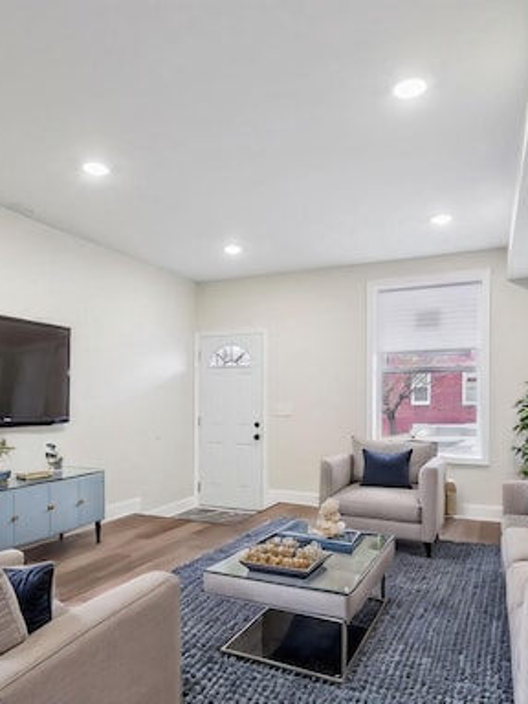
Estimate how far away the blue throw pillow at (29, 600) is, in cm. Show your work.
Opposite edges: (29, 564), (29, 633)
Physical size ≈ 18.8 cm
Apparent size = 633 − 564 = 69 px
Focal length ≈ 530 px
Distance from the camera = focal length × physical size ÷ apparent size = 530 × 18.8 ÷ 69 = 144.4 cm
